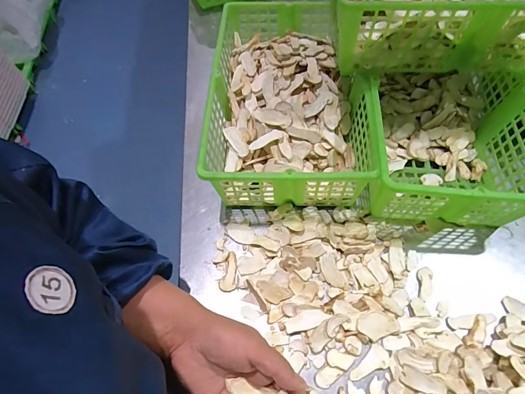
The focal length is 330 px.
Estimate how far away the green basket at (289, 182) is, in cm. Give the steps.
Opposite edges: (280, 2), (280, 205)
Actual span ≈ 30.7 cm
Span in pixels = 205 − 2 = 203 px
Distance = focal length × actual span / span in pixels = 330 × 30.7 / 203 = 49.9 cm
